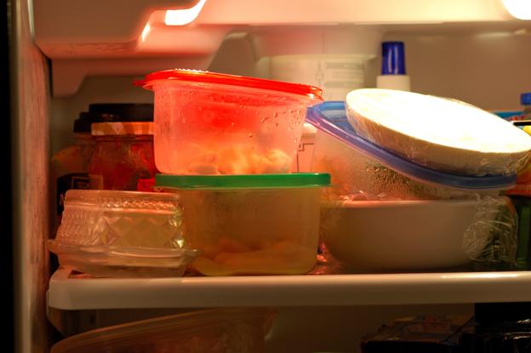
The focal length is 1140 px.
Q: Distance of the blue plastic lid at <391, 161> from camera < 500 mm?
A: No
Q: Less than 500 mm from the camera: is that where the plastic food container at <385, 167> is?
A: No
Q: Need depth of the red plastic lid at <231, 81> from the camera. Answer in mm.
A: 925 mm
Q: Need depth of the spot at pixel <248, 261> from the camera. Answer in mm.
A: 922 mm
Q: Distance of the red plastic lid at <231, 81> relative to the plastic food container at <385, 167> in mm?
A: 148 mm
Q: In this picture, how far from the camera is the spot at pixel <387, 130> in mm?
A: 926 mm
